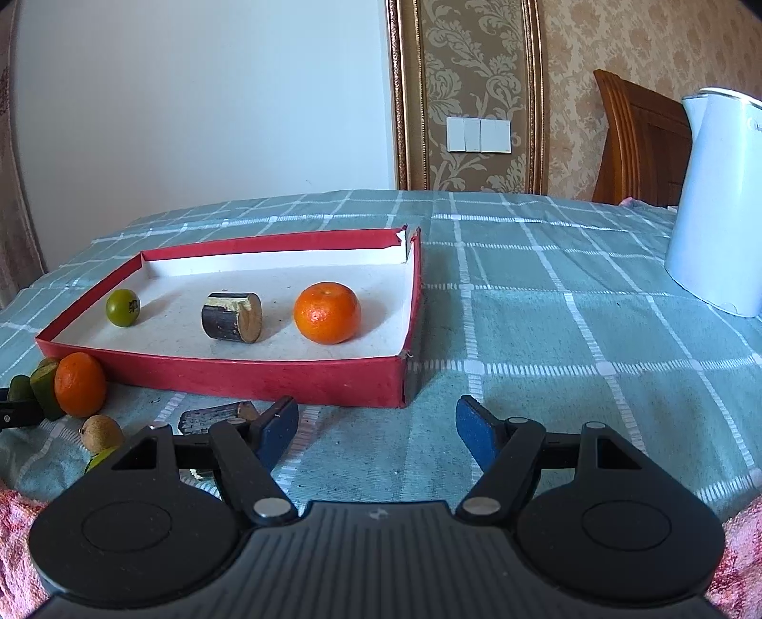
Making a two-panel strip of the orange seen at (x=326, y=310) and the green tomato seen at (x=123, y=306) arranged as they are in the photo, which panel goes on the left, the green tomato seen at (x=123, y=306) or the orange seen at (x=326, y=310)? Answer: the green tomato
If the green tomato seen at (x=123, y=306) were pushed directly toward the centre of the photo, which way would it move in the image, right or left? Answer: right
